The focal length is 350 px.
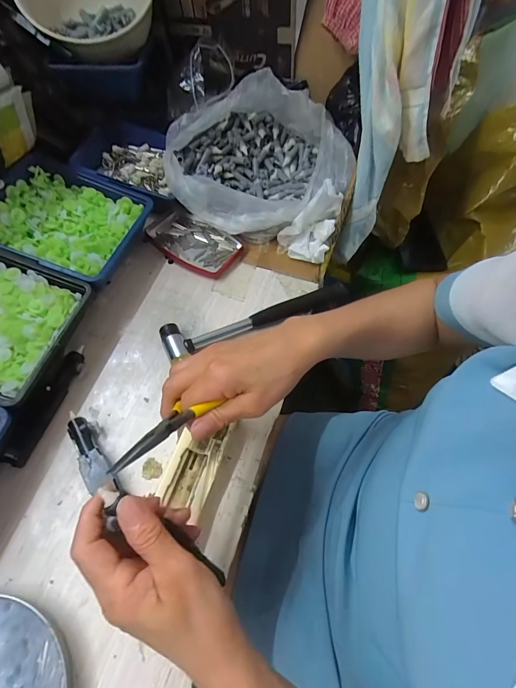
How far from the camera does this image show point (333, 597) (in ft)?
1.071

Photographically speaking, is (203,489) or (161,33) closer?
(203,489)

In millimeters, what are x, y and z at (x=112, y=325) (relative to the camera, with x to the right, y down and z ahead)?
(-171, -22, 417)

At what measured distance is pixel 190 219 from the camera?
1.636ft

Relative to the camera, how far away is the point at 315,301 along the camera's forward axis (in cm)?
44.3

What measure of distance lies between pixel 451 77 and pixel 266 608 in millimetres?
638

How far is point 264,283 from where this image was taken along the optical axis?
1.504 feet

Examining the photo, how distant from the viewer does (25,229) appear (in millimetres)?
406

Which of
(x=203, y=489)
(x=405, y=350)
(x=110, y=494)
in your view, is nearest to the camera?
(x=110, y=494)

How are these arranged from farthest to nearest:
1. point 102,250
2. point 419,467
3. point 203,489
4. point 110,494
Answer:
point 102,250
point 203,489
point 419,467
point 110,494

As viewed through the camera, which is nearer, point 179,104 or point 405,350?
point 405,350

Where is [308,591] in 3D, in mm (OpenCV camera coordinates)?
(56, 272, 389)

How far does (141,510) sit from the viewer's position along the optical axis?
0.212 meters

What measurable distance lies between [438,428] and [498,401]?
0.145 ft

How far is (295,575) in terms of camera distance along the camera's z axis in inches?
15.66

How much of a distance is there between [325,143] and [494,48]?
325mm

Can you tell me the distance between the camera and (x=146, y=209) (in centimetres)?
44.6

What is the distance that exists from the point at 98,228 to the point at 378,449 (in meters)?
0.419

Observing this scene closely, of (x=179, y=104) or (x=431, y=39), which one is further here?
(x=179, y=104)

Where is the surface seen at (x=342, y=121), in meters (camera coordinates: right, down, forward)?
(0.123, -0.324, 0.513)

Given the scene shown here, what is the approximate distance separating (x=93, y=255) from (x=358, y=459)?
15.13 inches

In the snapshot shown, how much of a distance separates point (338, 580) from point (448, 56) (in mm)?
557

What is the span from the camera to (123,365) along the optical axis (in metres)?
0.393
